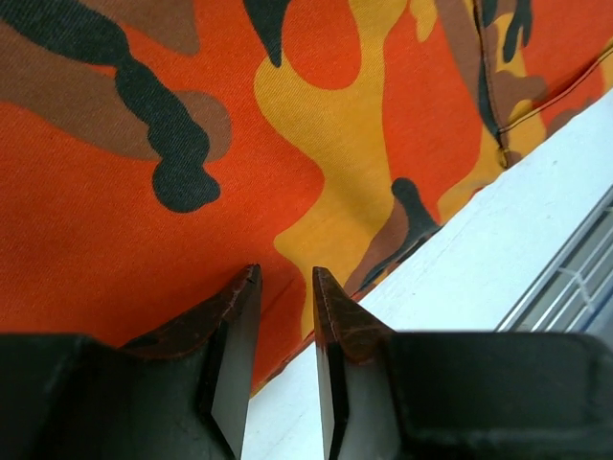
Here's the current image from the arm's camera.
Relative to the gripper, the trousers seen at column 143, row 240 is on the left.
